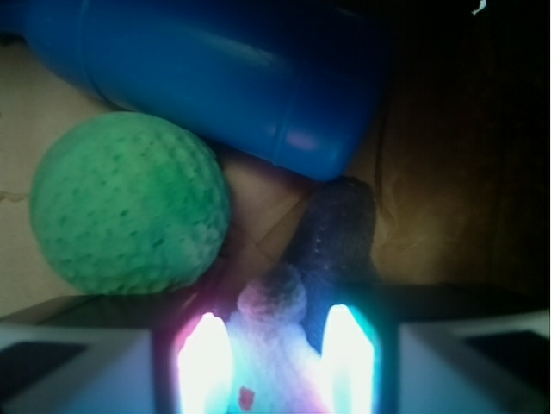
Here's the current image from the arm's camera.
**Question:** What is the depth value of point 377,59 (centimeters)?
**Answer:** approximately 6cm

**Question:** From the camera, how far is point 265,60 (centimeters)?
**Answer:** approximately 6cm

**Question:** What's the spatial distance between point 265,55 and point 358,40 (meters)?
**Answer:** approximately 0.02m

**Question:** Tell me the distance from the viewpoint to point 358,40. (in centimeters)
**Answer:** approximately 6cm

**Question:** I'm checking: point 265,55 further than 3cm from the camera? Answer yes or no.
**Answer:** yes

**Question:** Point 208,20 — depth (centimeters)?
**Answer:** approximately 6cm

